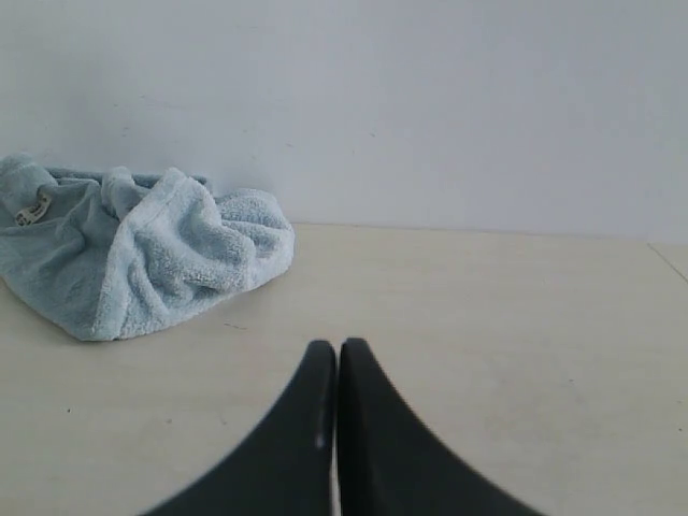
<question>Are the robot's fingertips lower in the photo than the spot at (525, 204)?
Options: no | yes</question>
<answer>yes</answer>
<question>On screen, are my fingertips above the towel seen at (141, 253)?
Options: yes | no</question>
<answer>no</answer>
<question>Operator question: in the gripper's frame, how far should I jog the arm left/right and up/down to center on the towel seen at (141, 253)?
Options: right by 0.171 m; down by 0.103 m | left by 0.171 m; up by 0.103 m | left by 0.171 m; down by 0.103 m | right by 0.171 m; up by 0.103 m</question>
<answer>left by 0.171 m; down by 0.103 m</answer>
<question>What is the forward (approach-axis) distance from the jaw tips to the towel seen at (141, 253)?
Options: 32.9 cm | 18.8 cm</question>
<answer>32.9 cm</answer>
